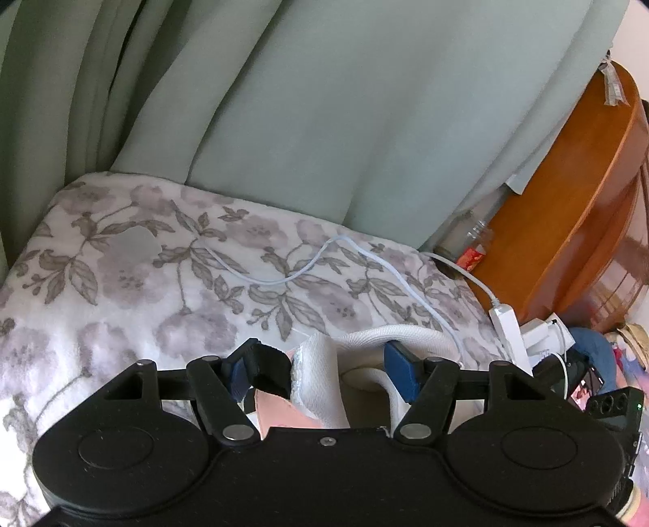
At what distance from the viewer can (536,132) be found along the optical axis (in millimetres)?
357

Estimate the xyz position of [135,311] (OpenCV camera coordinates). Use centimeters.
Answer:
(-15.0, 3.2, 19.9)

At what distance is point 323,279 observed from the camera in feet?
1.115

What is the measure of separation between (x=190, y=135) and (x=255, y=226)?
0.135 metres

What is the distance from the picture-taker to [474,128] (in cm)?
34.3

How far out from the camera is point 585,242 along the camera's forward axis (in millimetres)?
383

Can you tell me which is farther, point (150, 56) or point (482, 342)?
point (482, 342)

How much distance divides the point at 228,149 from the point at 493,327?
483 millimetres

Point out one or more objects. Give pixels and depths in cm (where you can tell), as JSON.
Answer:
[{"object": "green curtain", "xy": [325, 121], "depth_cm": 31.5}, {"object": "floral blanket", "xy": [121, 283], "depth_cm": 20.8}, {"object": "tongue", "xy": [321, 378]}]

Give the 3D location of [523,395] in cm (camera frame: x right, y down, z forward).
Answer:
(6.1, 4.0, 7.5)

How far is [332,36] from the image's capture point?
0.778ft

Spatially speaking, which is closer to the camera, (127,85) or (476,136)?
(127,85)

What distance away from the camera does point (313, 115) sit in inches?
12.05

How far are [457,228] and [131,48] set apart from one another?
55.1 centimetres

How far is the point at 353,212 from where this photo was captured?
45.6cm

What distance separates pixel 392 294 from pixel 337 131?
213 millimetres

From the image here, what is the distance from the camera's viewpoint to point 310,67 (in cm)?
26.2
